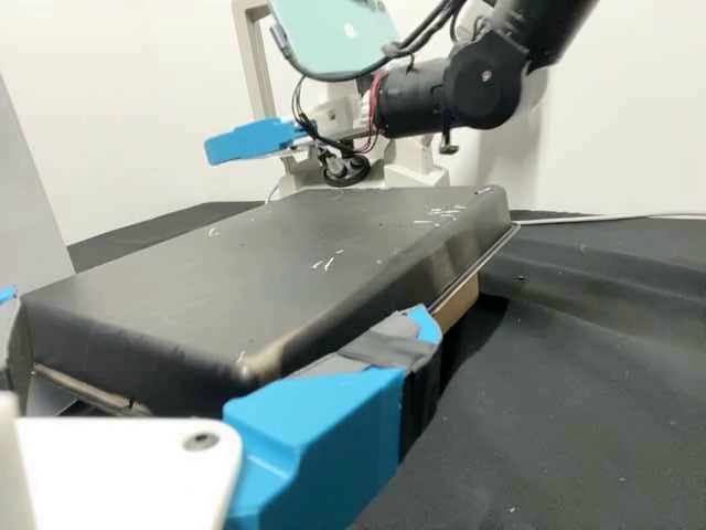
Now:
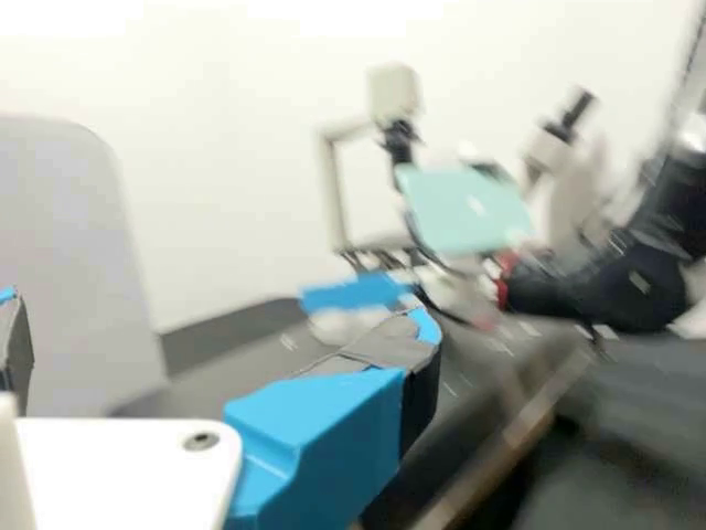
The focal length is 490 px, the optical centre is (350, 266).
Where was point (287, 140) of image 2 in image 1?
[201, 21]
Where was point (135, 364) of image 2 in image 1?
[39, 259]
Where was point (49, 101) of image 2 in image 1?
out of view
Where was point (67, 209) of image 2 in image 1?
out of view
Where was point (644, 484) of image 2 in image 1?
[557, 341]
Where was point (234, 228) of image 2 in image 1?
[149, 125]
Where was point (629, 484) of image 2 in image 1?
[543, 342]
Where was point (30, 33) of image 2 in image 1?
out of view
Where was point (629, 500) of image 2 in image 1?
[543, 355]
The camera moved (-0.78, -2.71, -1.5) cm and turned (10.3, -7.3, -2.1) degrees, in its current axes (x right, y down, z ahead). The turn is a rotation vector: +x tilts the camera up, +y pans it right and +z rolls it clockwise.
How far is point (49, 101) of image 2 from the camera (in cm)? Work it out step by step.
Same point in image 1: out of view, so can't triangulate
Estimated depth ≈ 98.5 cm
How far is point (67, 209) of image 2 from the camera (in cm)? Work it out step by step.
Same point in image 1: out of view, so can't triangulate
Estimated depth ≈ 41.9 cm
